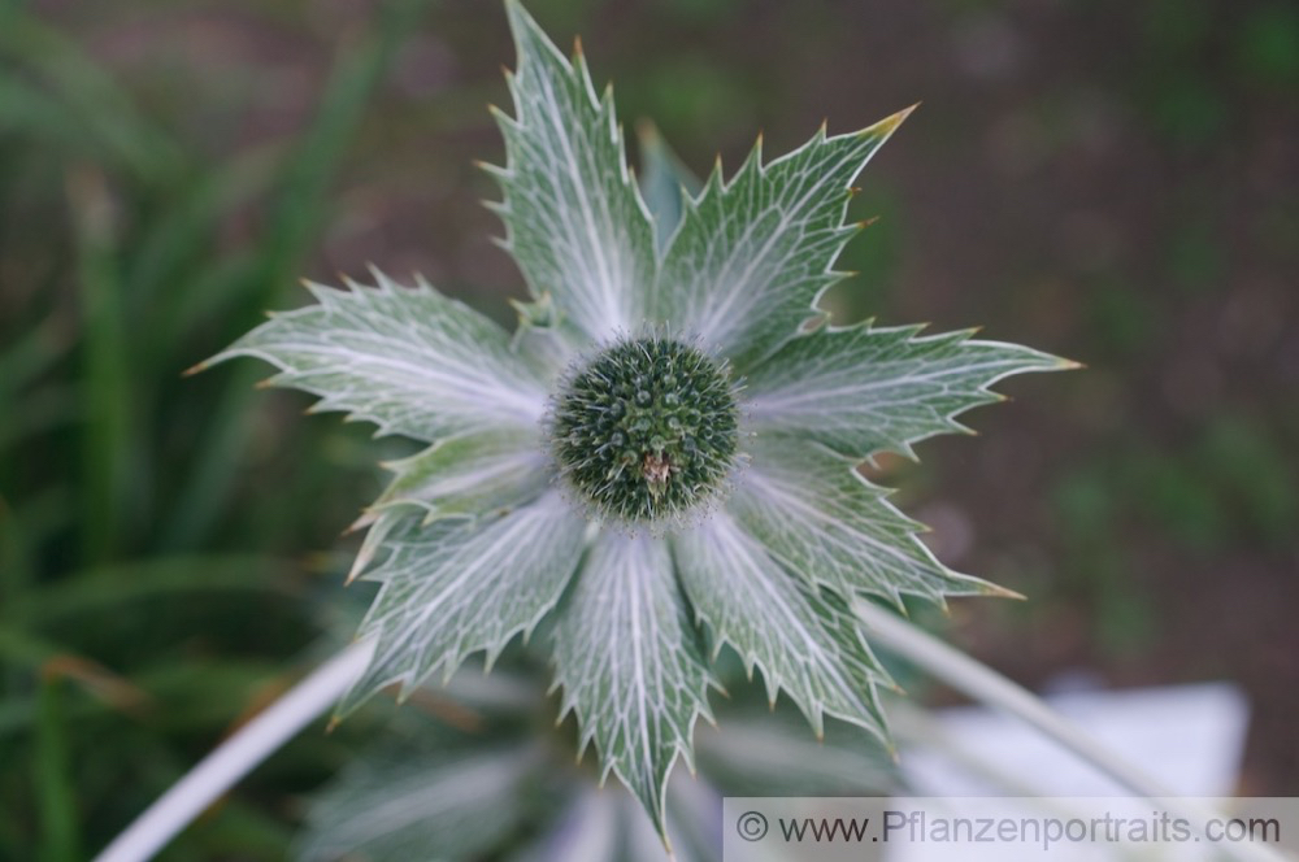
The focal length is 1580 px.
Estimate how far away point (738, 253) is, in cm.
18.1
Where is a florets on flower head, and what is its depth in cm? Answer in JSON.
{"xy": [646, 430], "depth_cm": 17.8}
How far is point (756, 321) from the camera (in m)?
0.184
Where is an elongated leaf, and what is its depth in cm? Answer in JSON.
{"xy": [399, 361], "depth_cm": 17.8}
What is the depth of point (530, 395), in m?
0.189
